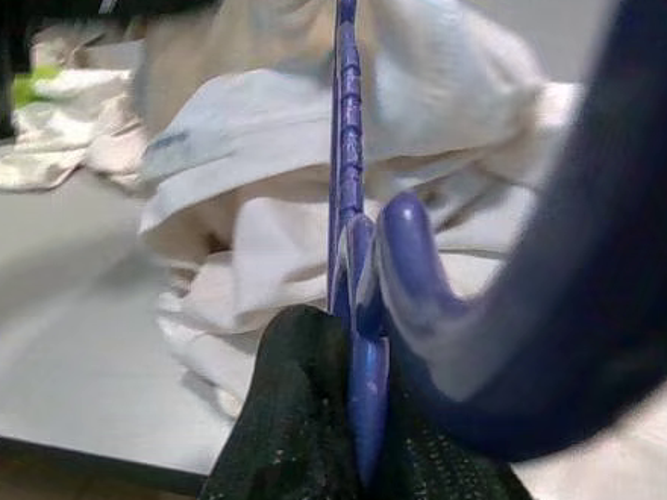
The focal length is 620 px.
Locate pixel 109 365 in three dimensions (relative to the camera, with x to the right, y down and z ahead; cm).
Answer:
(-11.4, 5.9, 30.1)

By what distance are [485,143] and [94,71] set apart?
0.49 meters

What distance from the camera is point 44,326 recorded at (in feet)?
1.11

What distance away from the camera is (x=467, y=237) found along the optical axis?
0.823 ft

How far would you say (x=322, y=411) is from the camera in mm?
67

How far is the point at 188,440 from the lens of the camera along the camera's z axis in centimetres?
25.2

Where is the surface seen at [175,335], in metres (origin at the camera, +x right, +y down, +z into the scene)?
(-0.076, 0.042, 0.289)

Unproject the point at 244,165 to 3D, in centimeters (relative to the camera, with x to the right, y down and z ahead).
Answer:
(-3.6, -3.4, 25.0)

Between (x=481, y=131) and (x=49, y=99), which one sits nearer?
(x=481, y=131)

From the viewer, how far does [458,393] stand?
0.06 meters

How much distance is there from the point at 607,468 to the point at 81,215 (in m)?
0.39

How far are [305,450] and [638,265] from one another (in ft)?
0.12

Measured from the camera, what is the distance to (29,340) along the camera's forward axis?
331 millimetres

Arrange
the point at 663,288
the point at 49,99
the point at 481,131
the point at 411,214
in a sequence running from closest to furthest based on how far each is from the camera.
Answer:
the point at 663,288 < the point at 411,214 < the point at 481,131 < the point at 49,99

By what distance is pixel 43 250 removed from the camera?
1.363ft

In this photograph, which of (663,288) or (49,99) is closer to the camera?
(663,288)

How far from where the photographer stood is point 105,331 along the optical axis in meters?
0.33

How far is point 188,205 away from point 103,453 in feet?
0.38

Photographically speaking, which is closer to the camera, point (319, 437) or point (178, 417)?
point (319, 437)

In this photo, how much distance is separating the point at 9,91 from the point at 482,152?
0.586ft

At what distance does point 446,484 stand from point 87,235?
40.7 cm

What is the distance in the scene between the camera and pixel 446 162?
24.8cm

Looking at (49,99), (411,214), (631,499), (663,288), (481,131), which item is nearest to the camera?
(663,288)
